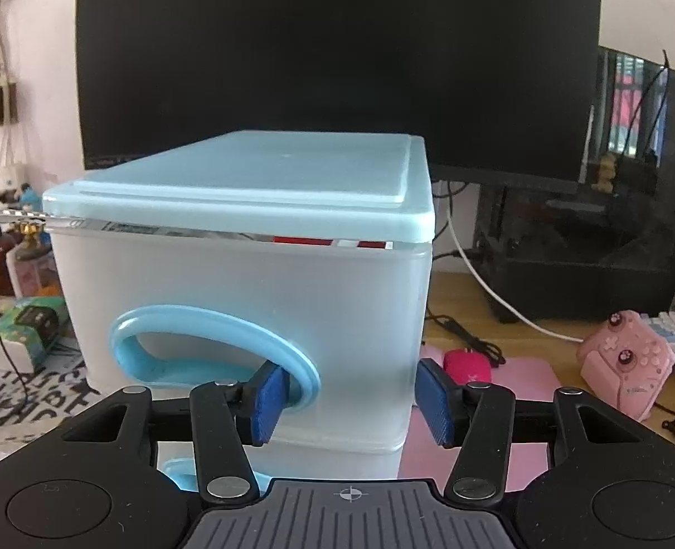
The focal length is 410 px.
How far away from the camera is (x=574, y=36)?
32.8 centimetres

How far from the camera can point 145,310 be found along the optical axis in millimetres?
122

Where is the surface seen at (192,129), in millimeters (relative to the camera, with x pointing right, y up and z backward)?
(-156, 153, -409)

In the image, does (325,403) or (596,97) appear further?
(596,97)

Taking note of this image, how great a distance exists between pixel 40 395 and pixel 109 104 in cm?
35.8

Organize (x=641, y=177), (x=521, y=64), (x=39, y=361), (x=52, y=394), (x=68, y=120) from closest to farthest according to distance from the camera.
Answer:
(x=521, y=64) < (x=52, y=394) < (x=39, y=361) < (x=641, y=177) < (x=68, y=120)

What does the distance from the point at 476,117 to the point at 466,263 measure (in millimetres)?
312

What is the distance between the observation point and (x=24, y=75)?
662mm

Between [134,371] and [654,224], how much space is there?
716 mm

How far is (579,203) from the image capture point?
0.56 meters

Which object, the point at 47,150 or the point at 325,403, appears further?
the point at 47,150

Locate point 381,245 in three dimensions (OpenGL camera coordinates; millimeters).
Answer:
(12, 8, -111)

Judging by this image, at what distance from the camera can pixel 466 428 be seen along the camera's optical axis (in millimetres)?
90

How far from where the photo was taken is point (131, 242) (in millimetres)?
121

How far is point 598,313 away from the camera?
59.4 cm

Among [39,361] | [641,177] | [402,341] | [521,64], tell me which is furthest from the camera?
[641,177]

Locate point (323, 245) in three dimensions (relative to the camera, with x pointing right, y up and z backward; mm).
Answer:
(-4, 8, -112)

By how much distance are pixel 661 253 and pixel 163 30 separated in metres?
0.78

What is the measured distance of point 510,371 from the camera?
1.638 feet

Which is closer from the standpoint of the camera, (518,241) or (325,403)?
(325,403)

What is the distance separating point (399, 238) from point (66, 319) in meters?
0.61

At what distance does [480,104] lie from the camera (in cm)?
37.5

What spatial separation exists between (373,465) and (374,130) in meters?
0.33
